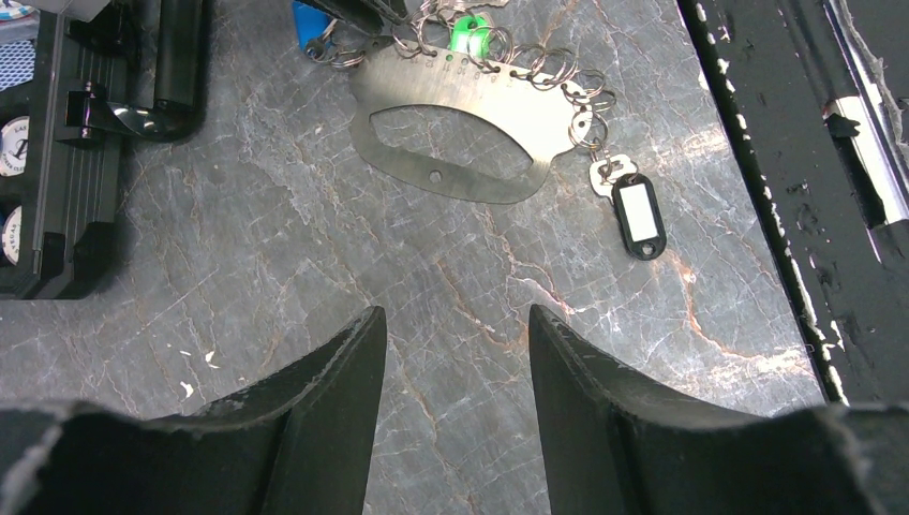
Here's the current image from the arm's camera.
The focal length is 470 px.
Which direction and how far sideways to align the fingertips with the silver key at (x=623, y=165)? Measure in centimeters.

9.3 cm to the right.

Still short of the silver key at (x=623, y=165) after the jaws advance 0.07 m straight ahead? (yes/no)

Yes.

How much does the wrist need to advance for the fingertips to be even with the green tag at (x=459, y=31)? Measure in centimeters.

20.1 cm.

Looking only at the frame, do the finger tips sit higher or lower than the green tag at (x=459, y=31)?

Lower.

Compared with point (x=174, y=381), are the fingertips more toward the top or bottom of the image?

Top.

